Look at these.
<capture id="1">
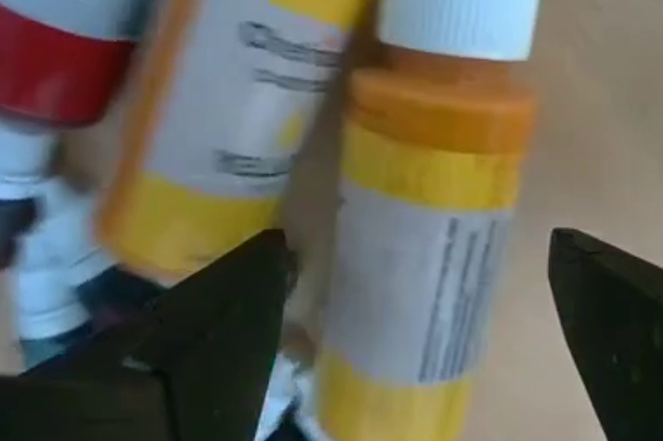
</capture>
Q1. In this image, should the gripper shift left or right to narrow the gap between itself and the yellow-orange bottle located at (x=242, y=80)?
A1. Left.

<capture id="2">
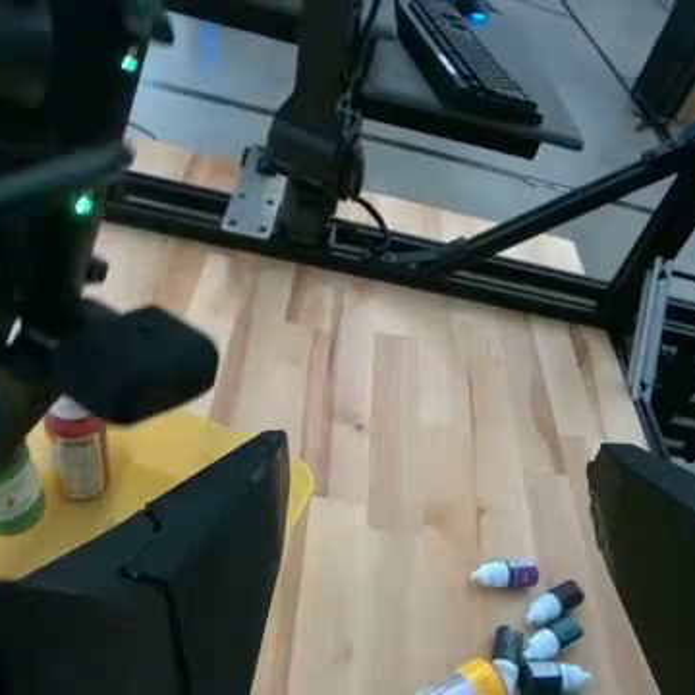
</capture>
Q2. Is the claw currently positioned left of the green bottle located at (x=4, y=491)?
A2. No.

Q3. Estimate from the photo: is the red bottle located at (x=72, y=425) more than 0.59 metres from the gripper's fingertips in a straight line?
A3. No.

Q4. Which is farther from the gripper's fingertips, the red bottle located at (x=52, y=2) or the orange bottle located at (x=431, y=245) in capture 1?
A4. The red bottle.

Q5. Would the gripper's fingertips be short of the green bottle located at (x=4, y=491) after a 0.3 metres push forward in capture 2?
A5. No.

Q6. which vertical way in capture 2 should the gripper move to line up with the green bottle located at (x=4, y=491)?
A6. Down.

